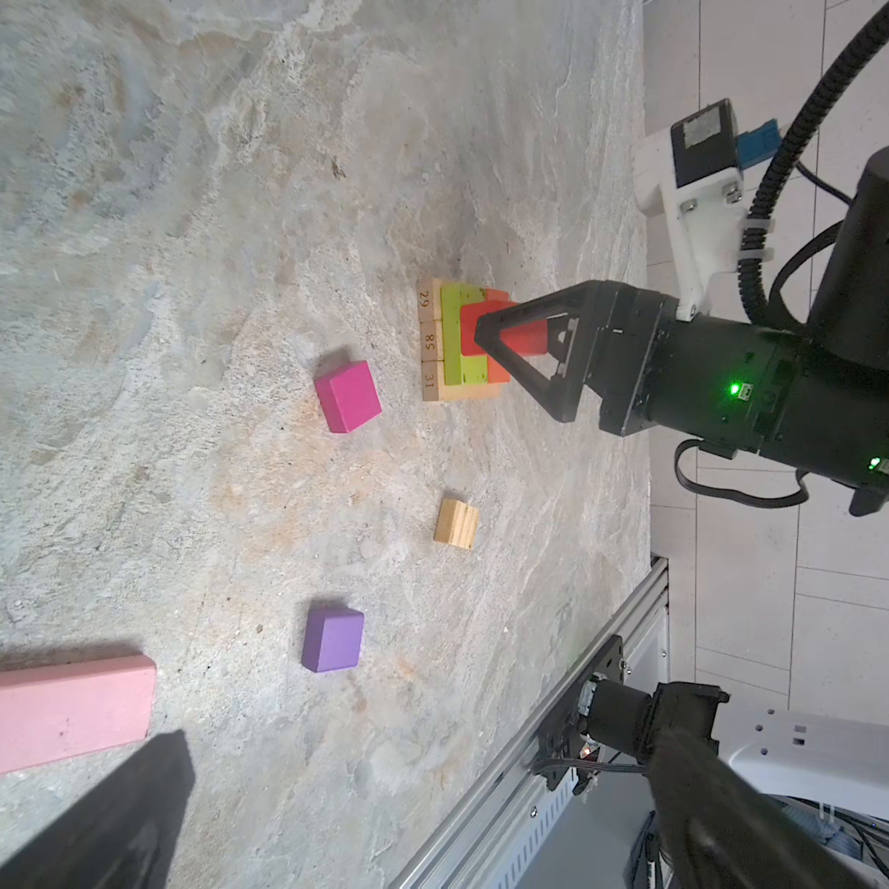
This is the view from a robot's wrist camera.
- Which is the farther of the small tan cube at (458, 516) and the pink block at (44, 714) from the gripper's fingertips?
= small tan cube
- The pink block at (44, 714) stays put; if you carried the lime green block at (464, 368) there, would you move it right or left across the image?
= left
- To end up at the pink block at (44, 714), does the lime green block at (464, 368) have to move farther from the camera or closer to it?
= closer
